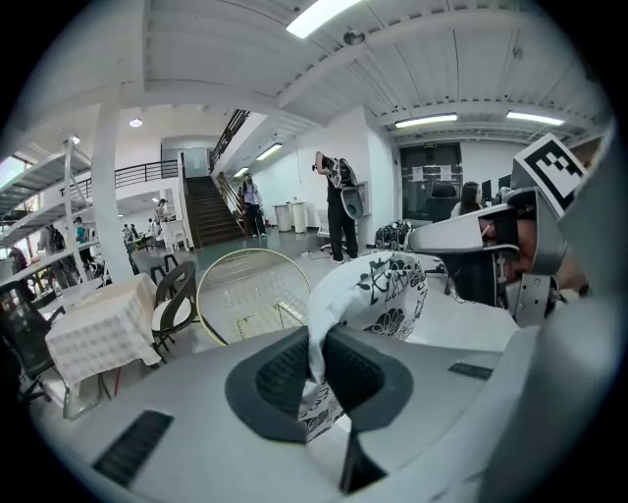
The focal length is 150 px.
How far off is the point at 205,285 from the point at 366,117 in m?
3.804

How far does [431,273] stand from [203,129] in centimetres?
899.4

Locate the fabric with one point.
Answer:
[368,296]

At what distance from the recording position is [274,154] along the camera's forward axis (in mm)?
4056

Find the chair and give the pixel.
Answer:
(175, 312)

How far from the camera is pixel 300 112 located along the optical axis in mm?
2107

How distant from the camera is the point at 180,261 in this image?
84.09 inches

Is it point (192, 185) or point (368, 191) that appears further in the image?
point (192, 185)

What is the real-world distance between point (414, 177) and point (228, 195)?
5979 millimetres

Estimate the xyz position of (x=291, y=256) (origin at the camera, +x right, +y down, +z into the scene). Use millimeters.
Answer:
(-372, 146, 2672)

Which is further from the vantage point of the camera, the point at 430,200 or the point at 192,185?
the point at 192,185

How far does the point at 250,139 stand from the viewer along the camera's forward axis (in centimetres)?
279.1

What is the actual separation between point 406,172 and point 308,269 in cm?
438.2

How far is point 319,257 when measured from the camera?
2581mm

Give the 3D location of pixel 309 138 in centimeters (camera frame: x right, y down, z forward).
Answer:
(-6.4, -260.5, 300.5)

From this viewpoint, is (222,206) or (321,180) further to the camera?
(222,206)

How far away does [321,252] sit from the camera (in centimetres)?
281.6

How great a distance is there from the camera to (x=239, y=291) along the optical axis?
1.730 m

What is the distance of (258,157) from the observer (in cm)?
363.3
